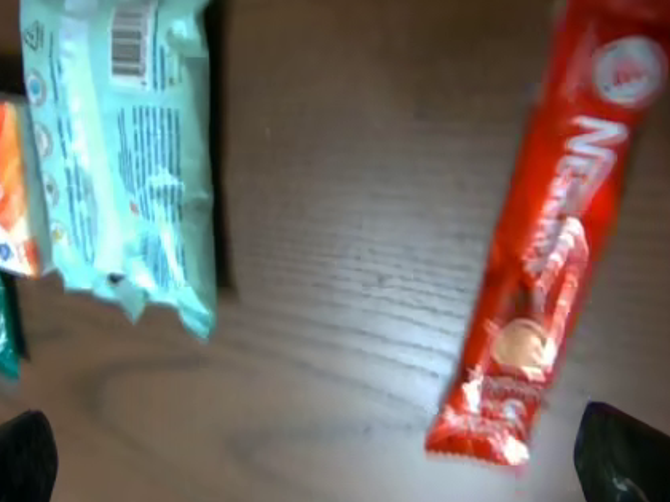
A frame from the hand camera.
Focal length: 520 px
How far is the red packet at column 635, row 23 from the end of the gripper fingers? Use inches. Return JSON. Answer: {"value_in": 4.6}
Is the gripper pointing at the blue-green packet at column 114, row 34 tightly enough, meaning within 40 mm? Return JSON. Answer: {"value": false}
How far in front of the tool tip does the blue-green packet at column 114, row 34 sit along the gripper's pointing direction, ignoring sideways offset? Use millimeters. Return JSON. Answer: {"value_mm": 112}
